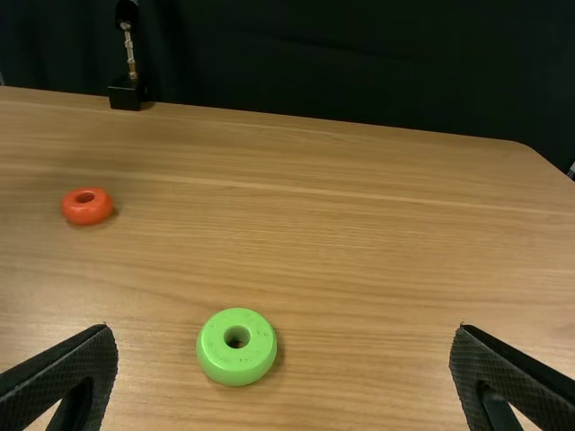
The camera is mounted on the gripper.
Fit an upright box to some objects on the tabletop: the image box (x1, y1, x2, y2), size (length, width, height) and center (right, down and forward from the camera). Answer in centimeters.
1. green ring: [196, 308, 277, 386]; [4.9, 4.8, 2.1]; [-3.4, 9.0, 23.2] cm

